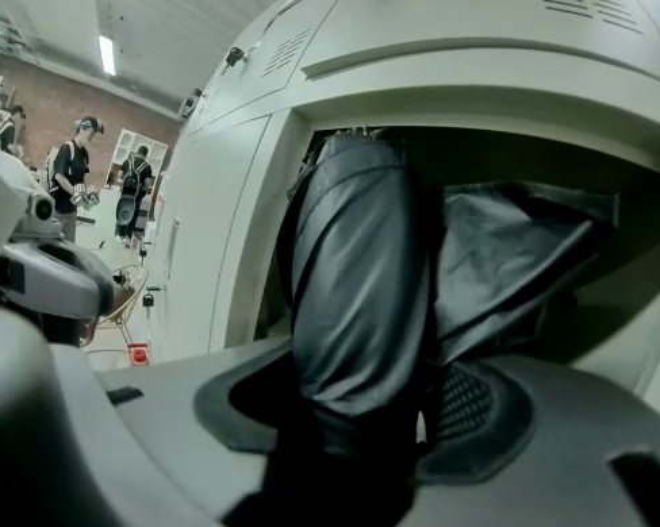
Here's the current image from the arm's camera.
the surface at column 242, row 261/the surface at column 198, row 204 closer to camera = the surface at column 242, row 261
lens-to-surface at column 177, row 156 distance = 46.4 cm
closest to lens, the surface at column 233, row 215 or the surface at column 499, row 108 = the surface at column 499, row 108
